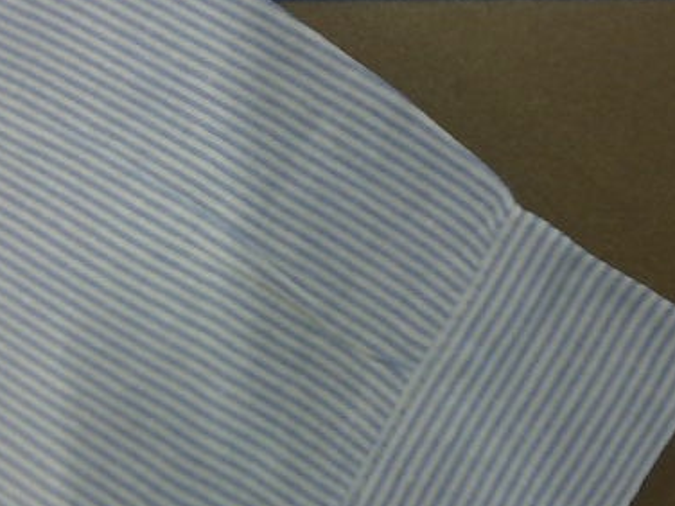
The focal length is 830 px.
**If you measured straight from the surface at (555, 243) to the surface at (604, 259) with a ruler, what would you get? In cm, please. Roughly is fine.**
1cm

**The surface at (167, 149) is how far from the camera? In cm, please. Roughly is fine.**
16cm

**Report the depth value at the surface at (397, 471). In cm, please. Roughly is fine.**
15cm

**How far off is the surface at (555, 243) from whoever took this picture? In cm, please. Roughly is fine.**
15cm

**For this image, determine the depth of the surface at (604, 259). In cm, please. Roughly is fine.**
15cm

